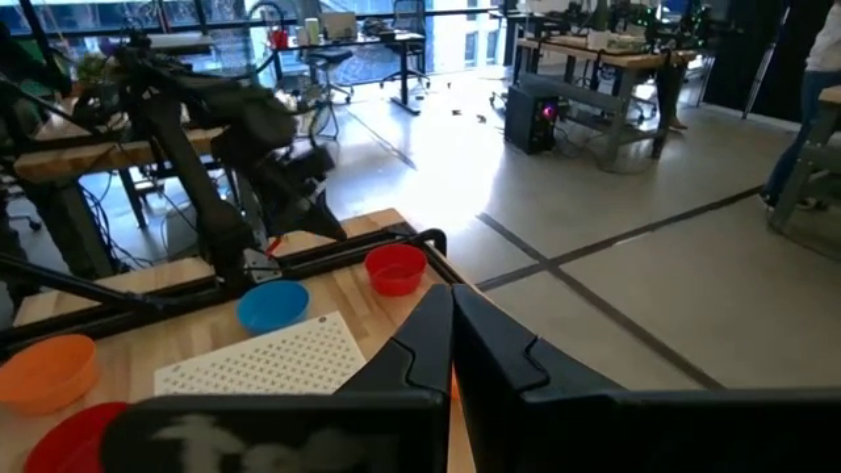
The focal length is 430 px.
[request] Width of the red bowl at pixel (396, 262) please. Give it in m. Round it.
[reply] about 0.12 m
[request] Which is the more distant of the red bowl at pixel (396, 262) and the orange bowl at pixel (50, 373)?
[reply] the red bowl
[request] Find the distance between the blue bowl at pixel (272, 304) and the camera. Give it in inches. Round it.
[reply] about 30 in
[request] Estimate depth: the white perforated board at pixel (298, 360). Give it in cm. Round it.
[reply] about 49 cm
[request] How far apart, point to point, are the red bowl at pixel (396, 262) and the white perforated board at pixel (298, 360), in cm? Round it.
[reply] about 39 cm
